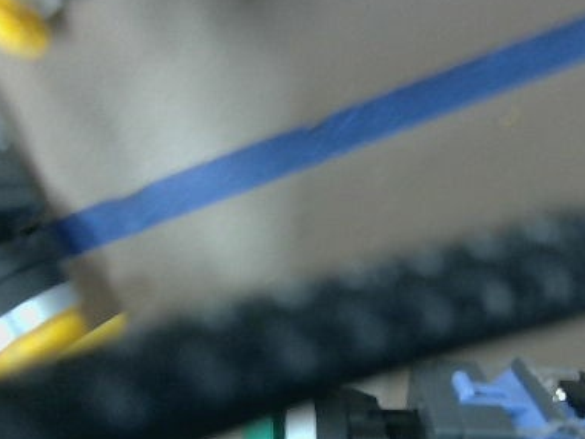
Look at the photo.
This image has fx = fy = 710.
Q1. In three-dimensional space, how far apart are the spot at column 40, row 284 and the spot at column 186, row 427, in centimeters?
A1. 5.5 centimeters.

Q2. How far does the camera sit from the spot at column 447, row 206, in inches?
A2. 7.4 inches.

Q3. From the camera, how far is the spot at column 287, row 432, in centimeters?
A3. 13.4 centimeters.

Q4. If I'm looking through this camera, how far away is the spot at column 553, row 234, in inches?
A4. 7.5 inches.

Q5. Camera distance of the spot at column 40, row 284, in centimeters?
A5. 19.2 centimeters.

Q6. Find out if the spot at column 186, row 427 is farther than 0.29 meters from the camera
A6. No.

